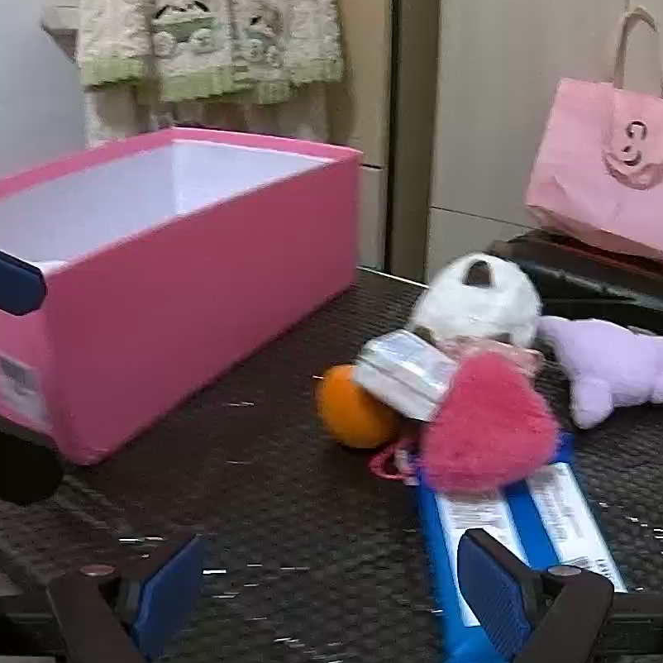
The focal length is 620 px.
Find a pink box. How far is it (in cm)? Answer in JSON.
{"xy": [182, 248], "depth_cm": 31.2}
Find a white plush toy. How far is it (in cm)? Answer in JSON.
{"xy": [481, 296], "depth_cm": 35.2}
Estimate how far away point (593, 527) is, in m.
0.250
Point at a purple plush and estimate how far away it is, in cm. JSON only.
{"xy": [614, 367], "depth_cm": 33.6}
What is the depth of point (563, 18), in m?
0.866
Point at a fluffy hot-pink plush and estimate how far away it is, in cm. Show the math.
Position in the image: (490, 434)
Endpoints: (463, 491), (524, 375)
Apparent span = √((524 - 463)² + (491 - 375)²) = 131 px
True span ≈ 5.9 cm
Distance from the camera = focal length · true span / apparent span = 620 · 5.9 / 131 = 27.9 cm
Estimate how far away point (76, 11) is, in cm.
120.9
